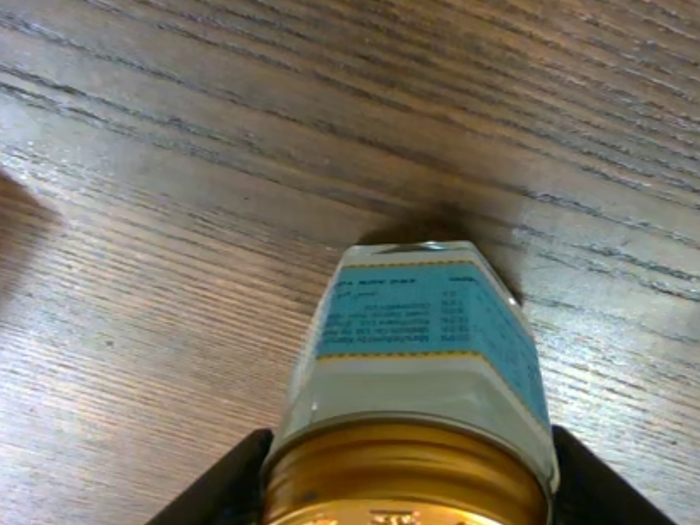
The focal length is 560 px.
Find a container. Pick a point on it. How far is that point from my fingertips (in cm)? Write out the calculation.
Where the fingertips would meet: pixel (407, 458), depth ≈ 9.5 cm
Container: pixel (414, 473), depth ≈ 6.4 cm
Ahead = object depth - fingertip depth = 6.4 - 9.5 = -3.1 cm
Right of the fingertips ≈ 0.1 cm
Down from the fingertips ≈ -0.9 cm
Straight-line distance = √(ahead² + right² + down²) = √((-3.1)² + 0.1² + (-0.9)²) = 3.2 cm
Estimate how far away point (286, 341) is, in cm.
11.7
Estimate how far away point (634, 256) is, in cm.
10.1
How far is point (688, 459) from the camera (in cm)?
13.2
